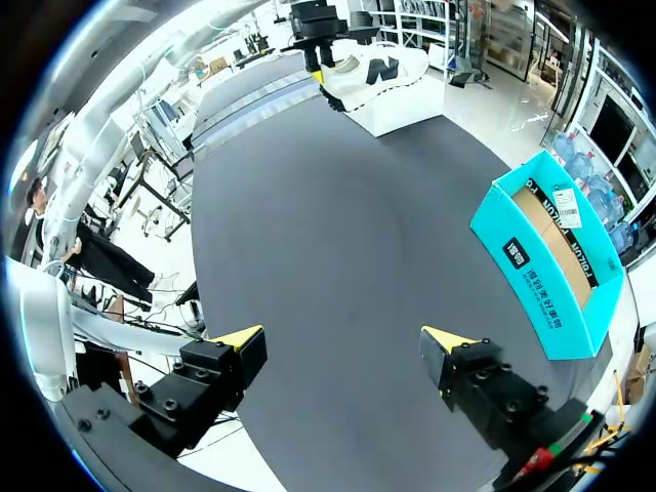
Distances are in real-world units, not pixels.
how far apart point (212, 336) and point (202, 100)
220.8 cm
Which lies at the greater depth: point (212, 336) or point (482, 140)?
Point (482, 140)
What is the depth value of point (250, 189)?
60.7 cm
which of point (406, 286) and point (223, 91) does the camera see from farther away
Point (223, 91)
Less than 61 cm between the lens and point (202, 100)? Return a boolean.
False
